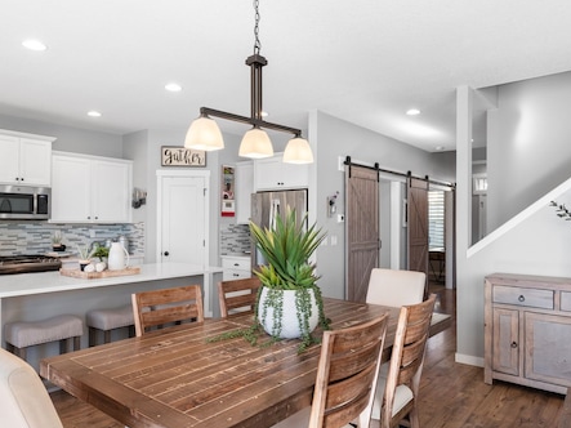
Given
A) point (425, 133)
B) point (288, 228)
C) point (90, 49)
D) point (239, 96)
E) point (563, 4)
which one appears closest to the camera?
point (288, 228)

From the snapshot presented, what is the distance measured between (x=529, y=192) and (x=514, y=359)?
196 centimetres

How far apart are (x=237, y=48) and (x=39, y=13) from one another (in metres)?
1.30

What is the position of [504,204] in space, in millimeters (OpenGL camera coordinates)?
(2403, 104, -4661)

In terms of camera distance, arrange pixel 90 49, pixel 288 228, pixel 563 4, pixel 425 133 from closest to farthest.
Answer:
pixel 288 228
pixel 563 4
pixel 90 49
pixel 425 133

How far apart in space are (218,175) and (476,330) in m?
3.68

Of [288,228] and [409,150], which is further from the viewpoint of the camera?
[409,150]

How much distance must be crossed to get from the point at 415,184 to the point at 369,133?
183 cm

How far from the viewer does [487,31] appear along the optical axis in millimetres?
2875

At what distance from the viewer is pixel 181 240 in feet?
18.5

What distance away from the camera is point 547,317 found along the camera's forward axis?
3.22 meters

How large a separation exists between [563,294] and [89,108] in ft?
16.1

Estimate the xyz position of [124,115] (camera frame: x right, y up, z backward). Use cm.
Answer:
(-196, 120, -495)

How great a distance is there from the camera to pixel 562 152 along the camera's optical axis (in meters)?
4.32

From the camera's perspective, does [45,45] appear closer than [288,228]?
No

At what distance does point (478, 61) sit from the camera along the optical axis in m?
3.42

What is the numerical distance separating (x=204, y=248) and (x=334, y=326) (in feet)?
12.4

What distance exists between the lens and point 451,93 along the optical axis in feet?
14.0

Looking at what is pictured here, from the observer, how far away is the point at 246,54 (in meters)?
3.19

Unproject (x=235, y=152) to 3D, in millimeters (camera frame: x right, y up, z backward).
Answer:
(-759, 911, -6146)

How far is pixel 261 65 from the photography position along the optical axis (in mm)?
2188

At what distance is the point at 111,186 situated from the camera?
5603mm

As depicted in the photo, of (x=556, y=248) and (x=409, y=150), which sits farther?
(x=409, y=150)
